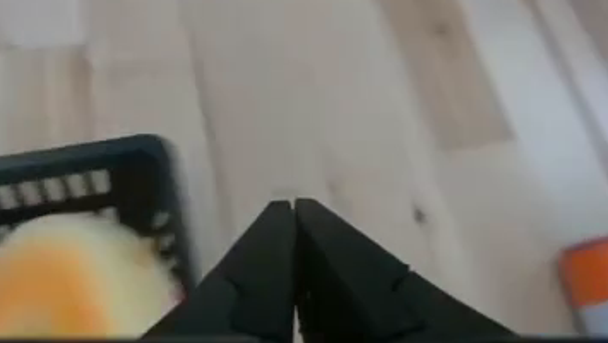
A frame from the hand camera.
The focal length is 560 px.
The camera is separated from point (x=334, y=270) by 0.08 meters.
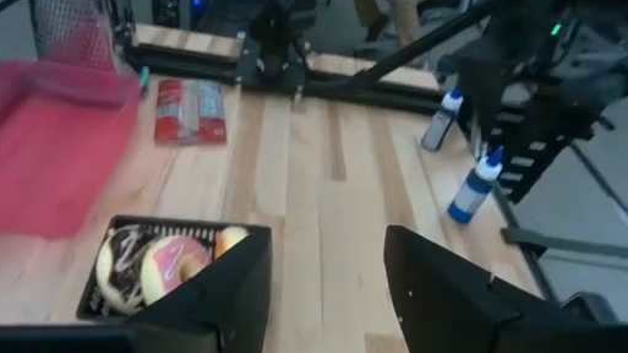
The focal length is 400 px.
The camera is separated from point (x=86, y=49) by 0.56 meters.
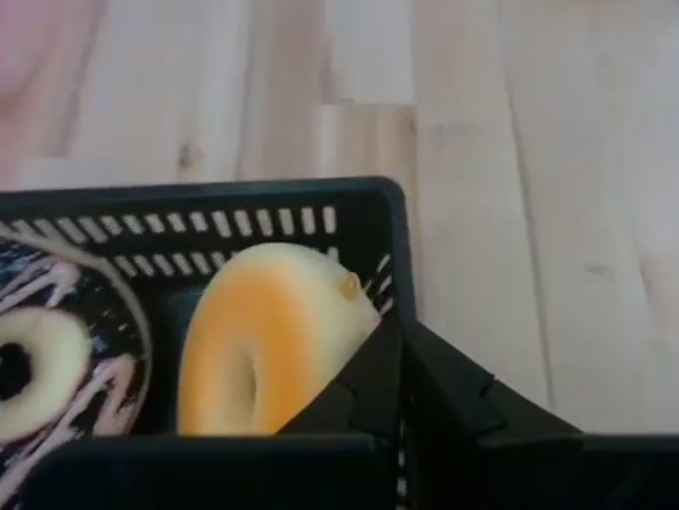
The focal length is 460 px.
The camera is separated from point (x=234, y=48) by 0.23 meters.
